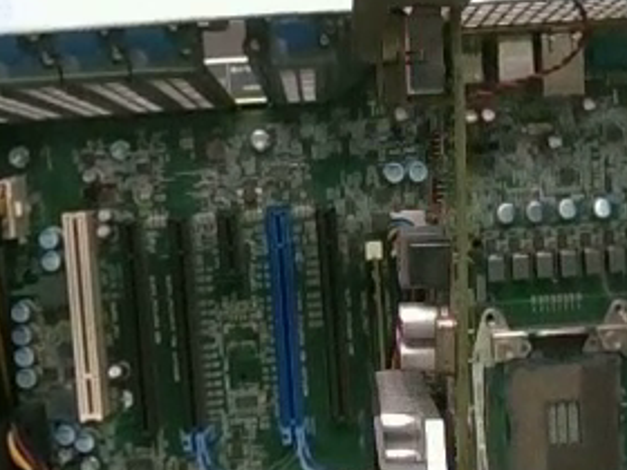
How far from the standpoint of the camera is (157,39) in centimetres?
25.5

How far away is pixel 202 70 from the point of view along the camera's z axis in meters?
0.273

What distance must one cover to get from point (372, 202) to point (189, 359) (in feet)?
0.334

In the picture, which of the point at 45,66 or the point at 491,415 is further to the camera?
the point at 491,415

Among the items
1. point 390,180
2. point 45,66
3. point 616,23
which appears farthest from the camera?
point 390,180

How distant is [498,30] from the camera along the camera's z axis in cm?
33.8

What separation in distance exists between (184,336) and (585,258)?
0.568 ft

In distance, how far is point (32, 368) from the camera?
0.376m

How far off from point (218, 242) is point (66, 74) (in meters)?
0.122

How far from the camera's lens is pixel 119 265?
0.376 metres

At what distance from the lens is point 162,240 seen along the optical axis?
0.375 meters

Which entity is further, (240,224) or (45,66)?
(240,224)

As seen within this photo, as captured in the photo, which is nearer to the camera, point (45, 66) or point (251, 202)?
point (45, 66)

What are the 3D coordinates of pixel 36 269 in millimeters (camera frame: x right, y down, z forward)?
(-115, 15, 376)

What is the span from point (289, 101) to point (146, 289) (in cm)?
9.9

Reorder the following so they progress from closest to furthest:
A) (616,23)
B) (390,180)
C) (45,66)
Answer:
1. (45,66)
2. (616,23)
3. (390,180)

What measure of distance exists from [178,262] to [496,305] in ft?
0.446

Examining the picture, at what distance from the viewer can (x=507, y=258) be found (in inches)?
14.70

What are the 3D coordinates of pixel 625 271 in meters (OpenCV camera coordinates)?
(0.135, 0.016, 0.372)

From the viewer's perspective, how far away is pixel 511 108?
0.371 m

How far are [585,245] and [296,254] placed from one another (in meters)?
0.124

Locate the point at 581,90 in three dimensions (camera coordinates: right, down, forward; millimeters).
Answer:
(106, -57, 342)

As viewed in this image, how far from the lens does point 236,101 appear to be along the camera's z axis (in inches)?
13.94
